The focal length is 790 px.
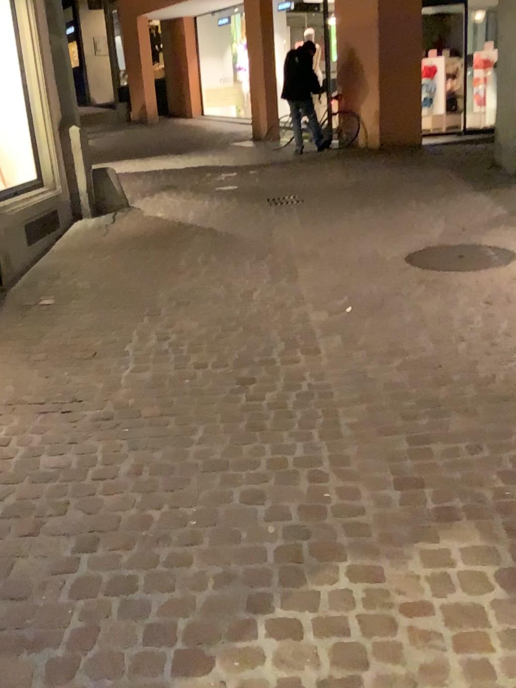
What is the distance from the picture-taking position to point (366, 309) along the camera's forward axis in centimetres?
444

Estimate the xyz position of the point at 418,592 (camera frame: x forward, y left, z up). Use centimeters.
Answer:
(211, -43, -67)

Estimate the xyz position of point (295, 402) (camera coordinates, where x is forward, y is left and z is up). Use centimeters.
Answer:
(333, -16, -25)

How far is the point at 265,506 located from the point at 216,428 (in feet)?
2.08

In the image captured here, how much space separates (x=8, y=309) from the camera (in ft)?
16.0

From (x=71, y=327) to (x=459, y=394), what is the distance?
2232 millimetres

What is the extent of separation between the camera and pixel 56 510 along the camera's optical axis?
2.61 metres

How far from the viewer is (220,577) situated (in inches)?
87.3

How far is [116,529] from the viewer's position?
8.14 ft

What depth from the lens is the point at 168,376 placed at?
12.1 feet

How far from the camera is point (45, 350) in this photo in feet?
13.5

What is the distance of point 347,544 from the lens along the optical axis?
2.34 meters

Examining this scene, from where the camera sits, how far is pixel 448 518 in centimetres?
243

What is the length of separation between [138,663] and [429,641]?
0.72 m

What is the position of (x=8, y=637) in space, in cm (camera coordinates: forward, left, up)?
(202, 65, -76)
